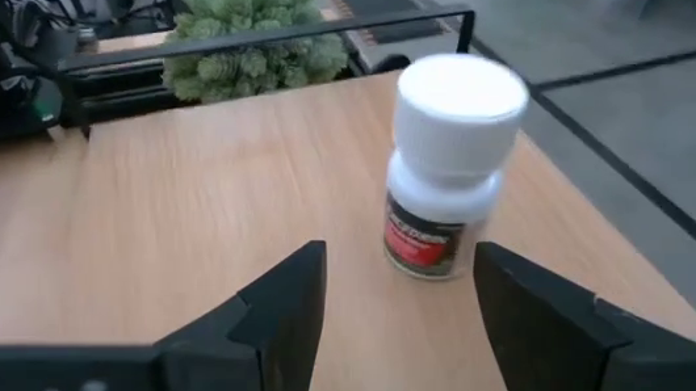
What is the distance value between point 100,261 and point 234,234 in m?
0.04

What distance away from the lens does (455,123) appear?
0.10 metres

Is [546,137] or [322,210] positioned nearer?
[322,210]

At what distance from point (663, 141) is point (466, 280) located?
5.575 feet

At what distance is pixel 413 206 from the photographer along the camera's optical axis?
12.4cm

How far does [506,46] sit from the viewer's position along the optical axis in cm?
191.3

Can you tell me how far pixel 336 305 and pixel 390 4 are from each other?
2.38m

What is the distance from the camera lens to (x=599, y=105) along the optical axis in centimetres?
159.9

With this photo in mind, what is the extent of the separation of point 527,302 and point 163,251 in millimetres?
121

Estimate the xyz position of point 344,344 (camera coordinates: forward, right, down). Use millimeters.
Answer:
(126, -1, 44)

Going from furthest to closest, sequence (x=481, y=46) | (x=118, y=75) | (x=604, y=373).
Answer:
(x=481, y=46), (x=118, y=75), (x=604, y=373)

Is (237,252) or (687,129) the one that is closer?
(237,252)

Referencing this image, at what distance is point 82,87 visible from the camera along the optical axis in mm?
445

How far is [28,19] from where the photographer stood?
446mm

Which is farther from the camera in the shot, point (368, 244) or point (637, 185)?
point (637, 185)

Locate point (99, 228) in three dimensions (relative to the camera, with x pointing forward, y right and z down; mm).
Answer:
(158, -91, 12)

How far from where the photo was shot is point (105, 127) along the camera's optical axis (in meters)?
0.20

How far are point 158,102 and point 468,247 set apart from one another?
410mm

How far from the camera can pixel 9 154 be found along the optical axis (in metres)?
0.41

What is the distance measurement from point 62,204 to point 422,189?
0.36 m

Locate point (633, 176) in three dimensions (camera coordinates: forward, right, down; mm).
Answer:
(1320, 907, -61)

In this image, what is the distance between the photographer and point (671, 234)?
3.812 feet

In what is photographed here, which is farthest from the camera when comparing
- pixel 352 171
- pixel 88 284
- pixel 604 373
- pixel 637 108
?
pixel 637 108
